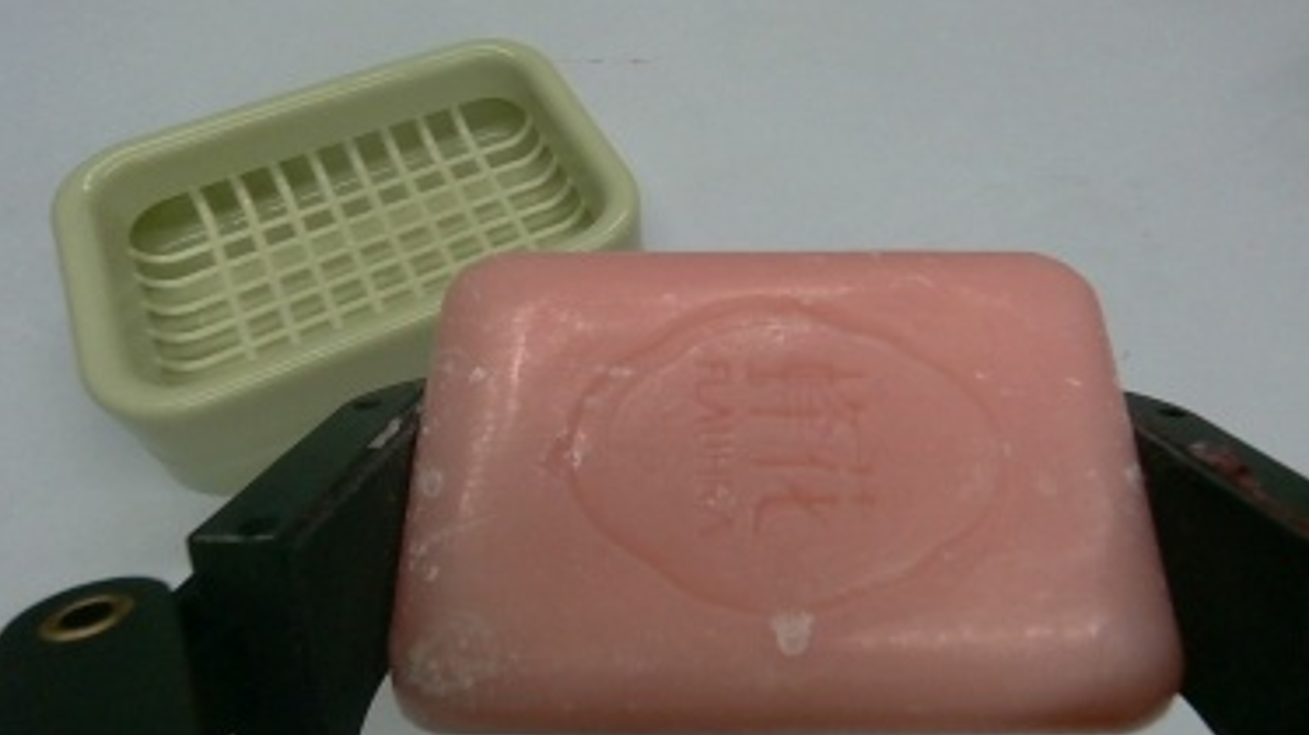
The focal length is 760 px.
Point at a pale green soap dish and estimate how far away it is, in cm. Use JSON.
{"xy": [267, 229], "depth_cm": 18.9}
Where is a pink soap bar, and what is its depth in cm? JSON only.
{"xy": [778, 516], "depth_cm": 7.2}
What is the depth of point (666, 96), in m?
0.244
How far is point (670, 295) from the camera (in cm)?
8.1
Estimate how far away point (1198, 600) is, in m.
0.072
